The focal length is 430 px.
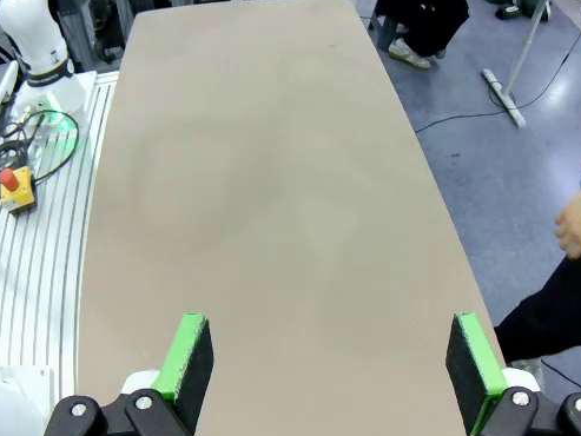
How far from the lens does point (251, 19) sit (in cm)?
101.3

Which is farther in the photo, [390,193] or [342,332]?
[390,193]

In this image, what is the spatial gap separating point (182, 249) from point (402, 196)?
0.37 meters

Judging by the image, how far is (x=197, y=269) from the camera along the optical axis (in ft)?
2.03

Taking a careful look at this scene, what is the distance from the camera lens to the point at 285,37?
37.96 inches

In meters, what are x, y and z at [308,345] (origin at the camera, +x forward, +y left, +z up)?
(0.557, -0.023, -0.172)

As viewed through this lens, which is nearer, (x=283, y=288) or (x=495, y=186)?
(x=283, y=288)

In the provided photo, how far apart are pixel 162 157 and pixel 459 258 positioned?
1.760 ft

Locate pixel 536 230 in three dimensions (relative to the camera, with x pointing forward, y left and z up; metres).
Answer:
(1.726, -1.120, -0.059)

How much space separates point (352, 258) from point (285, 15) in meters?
0.71

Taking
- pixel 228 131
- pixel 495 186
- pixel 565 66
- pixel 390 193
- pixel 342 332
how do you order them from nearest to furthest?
pixel 342 332, pixel 390 193, pixel 228 131, pixel 495 186, pixel 565 66

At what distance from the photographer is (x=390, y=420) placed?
499 millimetres

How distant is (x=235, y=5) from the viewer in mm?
1055

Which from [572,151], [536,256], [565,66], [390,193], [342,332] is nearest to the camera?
[342,332]

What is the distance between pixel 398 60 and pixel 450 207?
110.6 centimetres

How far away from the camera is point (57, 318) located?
703mm

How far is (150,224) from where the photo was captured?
0.66 m

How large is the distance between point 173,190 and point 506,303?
1.39 m

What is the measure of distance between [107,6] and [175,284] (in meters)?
2.40

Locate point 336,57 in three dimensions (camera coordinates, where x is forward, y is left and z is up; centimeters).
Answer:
(92.2, -10.1, 36.6)

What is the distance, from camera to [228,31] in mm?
980

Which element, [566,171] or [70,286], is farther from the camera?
[566,171]

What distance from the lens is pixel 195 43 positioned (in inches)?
37.27
